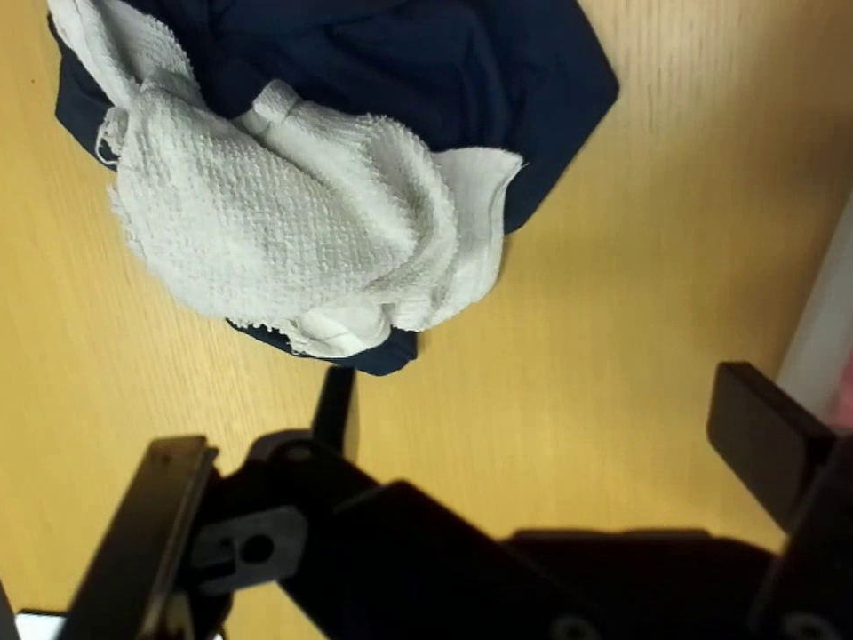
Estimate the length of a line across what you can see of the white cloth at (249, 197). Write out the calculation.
True size ≈ 12.1 cm
Endpoints: (204, 313), (292, 89)
Size in the image = √((292 - 204)² + (313 - 89)²) = 241 px
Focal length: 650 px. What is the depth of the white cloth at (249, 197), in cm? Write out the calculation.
Distance = focal length × true size / size in the image = 650 × 12.1 / 241 = 32.6 cm
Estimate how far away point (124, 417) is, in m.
0.51
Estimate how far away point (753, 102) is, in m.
0.37
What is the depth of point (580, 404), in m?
0.44
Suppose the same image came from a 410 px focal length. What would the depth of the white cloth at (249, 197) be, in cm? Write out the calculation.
Distance = focal length × true size / size in the image = 410 × 12.1 / 241 = 20.6 cm
